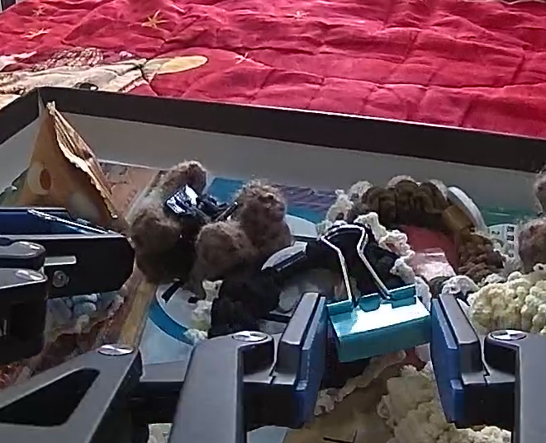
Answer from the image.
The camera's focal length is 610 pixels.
Operator: The spot at pixel (464, 219) and the spot at pixel (35, 30): which of them is farther from the lens? Reply in plain English.
Robot: The spot at pixel (35, 30), I'd say.
Operator: The spot at pixel (305, 87) and the spot at pixel (81, 256): which of them is farther from the lens? Reply in plain English.
Robot: The spot at pixel (305, 87), I'd say.
Operator: The spot at pixel (515, 35) and the spot at pixel (87, 27): which of them is farther from the lens? Reply in plain English.
Robot: The spot at pixel (87, 27), I'd say.
Operator: the depth at the spot at pixel (21, 12)? Reply in plain English.
Robot: 24.2 inches.
Operator: Estimate how far the spot at pixel (87, 27) lies from the spot at pixel (21, 12) in the physical scene. Reply in plain English.
Robot: Around 5.8 inches.
Operator: What is the true 3D distance from the spot at pixel (464, 219) to the spot at pixel (35, 30)? Reply in plain English.
Robot: They're about 19.5 inches apart.
